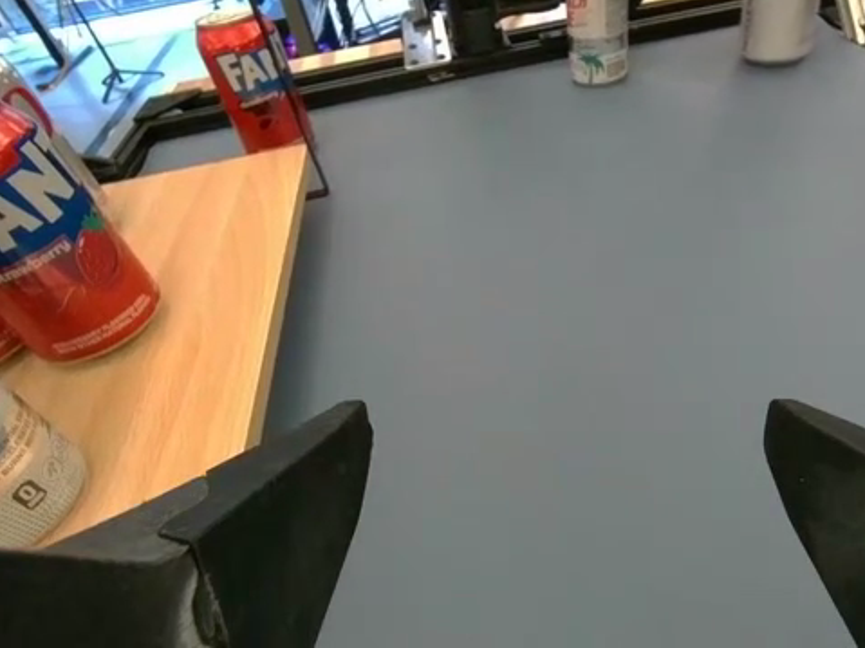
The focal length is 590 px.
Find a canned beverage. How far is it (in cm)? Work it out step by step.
Pixel: (595, 51)
Edges: (571, 41), (627, 41)
Apparent size = 627 - 571 = 56 px
True size ≈ 5.8 cm
Distance = focal length · true size / apparent size = 590 · 5.8 / 56 = 61.1 cm
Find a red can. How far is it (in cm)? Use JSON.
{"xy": [250, 78], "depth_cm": 52.0}
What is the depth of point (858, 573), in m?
0.08
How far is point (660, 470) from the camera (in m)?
0.28
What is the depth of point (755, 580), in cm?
23.4
